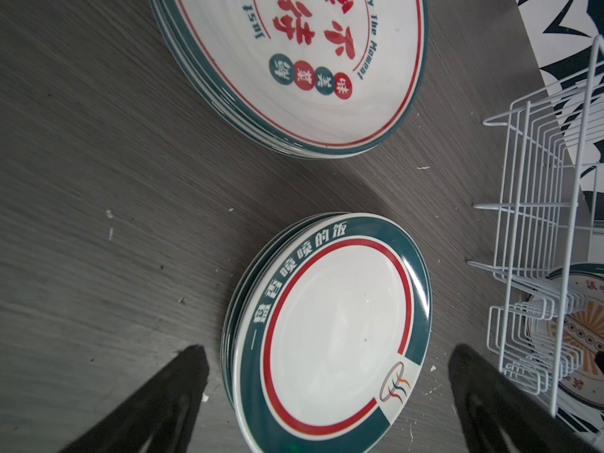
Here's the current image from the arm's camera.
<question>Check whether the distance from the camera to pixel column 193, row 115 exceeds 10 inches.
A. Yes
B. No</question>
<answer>B</answer>
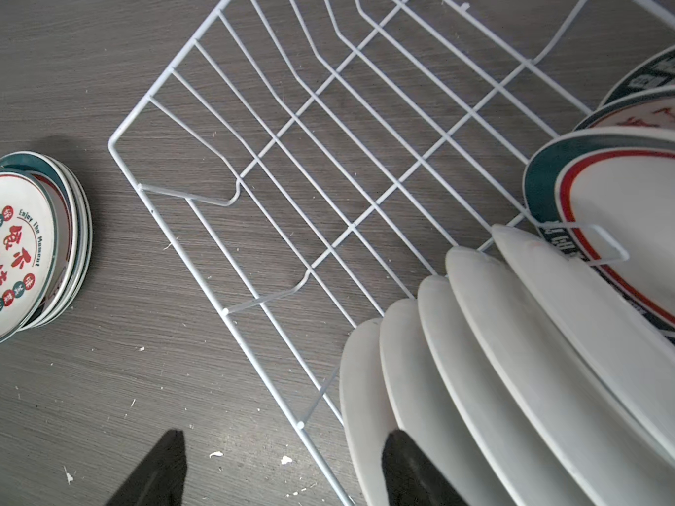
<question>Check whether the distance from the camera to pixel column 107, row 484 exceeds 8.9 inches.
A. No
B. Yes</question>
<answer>B</answer>
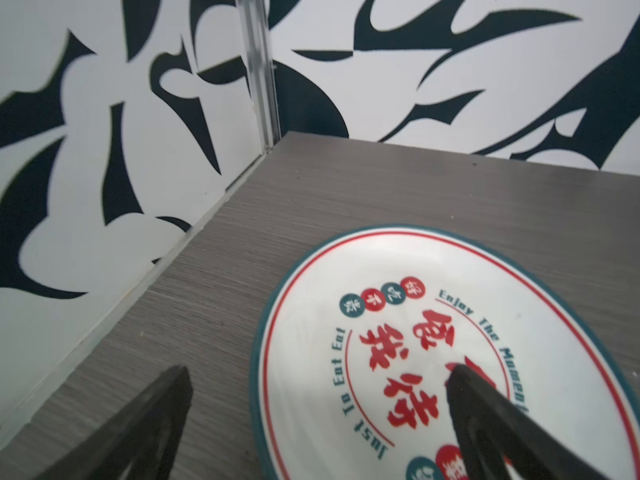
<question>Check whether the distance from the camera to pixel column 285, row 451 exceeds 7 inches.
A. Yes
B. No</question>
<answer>B</answer>
